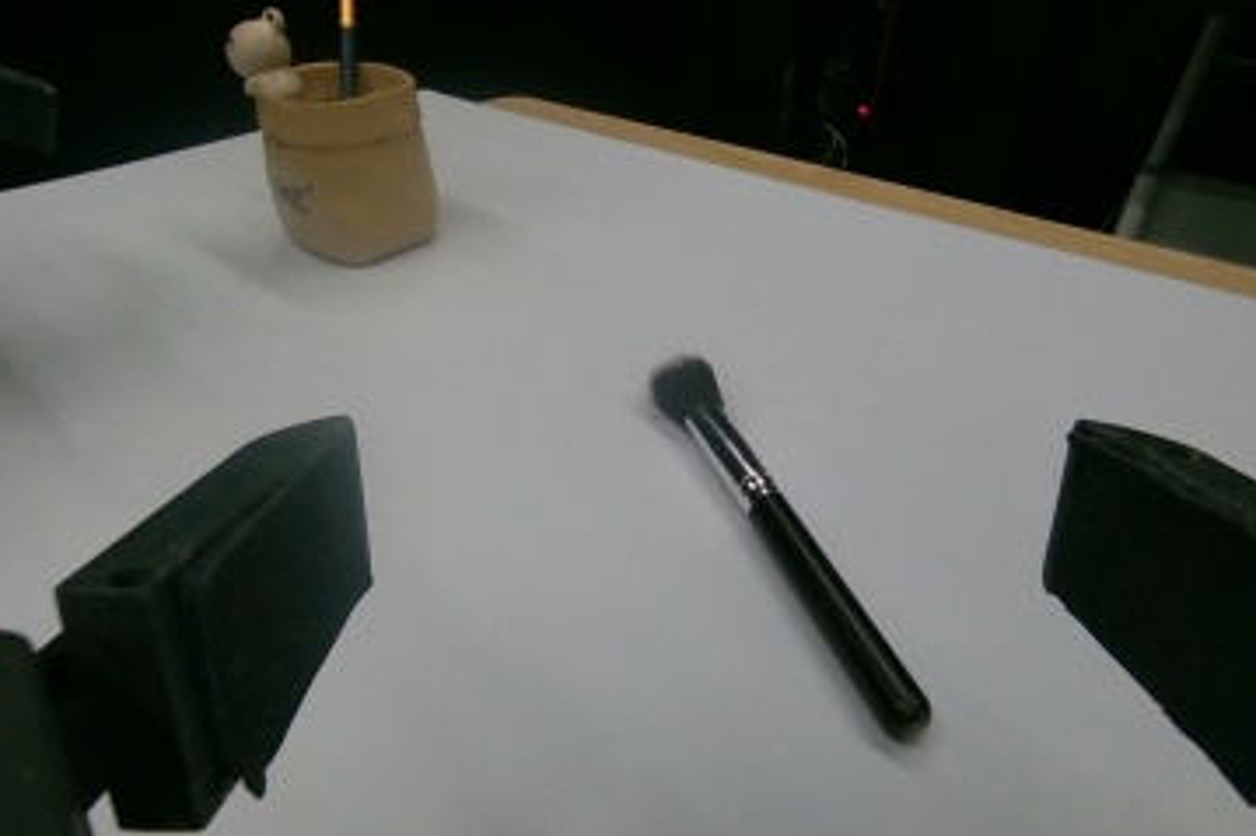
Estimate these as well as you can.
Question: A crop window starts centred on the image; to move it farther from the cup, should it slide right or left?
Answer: Right.

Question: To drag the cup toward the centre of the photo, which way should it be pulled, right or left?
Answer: Right.

